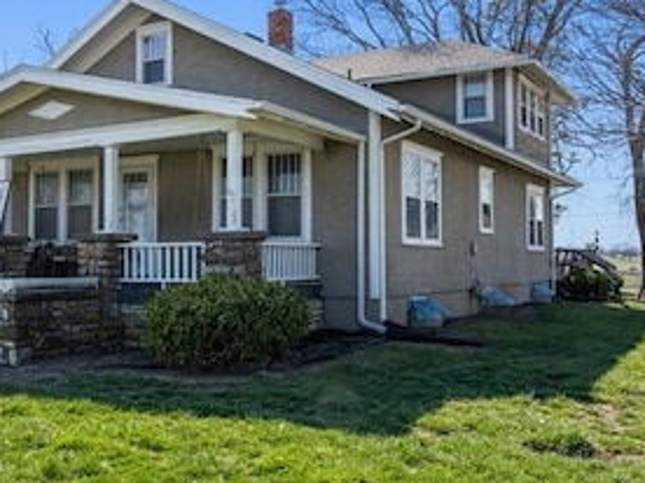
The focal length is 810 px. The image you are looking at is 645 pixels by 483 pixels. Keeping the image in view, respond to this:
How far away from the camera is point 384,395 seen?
24.6ft

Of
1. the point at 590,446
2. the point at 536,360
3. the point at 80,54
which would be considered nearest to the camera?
the point at 590,446

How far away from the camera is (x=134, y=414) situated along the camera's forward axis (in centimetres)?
643

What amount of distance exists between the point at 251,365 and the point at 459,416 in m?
2.83

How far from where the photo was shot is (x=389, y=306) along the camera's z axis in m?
12.2

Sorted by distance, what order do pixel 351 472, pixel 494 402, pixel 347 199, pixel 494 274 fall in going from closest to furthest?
pixel 351 472, pixel 494 402, pixel 347 199, pixel 494 274

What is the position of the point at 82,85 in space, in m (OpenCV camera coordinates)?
(-3.40, -2.22, 11.14)

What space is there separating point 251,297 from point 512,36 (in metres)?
20.3

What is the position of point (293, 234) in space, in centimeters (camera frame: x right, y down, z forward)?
(-47, -11, 1231)

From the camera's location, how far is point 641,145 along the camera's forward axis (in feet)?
34.5

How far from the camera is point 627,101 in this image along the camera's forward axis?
9394 mm

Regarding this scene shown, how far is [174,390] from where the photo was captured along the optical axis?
7.41 metres

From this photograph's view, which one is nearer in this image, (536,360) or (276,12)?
(536,360)

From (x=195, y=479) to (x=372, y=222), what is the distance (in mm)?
7179

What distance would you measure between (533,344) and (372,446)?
21.5ft

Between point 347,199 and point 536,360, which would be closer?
point 536,360

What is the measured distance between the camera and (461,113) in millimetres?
16528

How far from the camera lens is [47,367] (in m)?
8.78

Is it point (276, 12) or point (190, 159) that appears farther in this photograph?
point (276, 12)

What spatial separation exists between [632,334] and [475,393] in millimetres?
6973

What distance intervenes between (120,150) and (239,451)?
8244mm

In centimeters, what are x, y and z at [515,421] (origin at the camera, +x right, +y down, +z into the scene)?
(152, 144, 665)

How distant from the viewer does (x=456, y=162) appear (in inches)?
595
